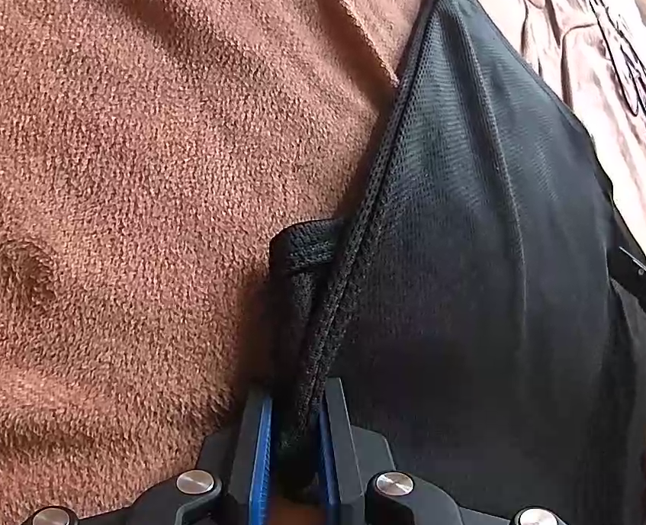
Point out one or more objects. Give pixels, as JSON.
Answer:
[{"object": "black mesh garment", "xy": [480, 236]}]

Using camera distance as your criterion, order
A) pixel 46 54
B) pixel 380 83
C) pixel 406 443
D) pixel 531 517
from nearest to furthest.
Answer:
pixel 531 517 → pixel 46 54 → pixel 406 443 → pixel 380 83

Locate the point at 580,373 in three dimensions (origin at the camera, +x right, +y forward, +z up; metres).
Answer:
(0.143, 0.227, -0.060)

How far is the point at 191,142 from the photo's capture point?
4.45 inches

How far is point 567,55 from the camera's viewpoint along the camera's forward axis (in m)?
0.37

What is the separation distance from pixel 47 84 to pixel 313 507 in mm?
125

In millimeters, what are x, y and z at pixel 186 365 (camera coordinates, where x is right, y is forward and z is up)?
(-31, 101, -23)

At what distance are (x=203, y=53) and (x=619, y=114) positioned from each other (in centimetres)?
53.4

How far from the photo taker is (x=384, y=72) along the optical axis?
174 mm

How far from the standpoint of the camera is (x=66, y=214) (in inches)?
3.51

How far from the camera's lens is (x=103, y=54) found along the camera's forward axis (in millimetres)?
100

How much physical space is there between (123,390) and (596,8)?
0.74m

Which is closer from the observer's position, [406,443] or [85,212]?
[85,212]

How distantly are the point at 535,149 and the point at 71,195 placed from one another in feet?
0.77

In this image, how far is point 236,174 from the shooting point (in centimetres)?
12.0

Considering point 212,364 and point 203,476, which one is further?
point 212,364

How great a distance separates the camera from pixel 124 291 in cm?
9.5

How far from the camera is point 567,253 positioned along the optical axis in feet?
0.79
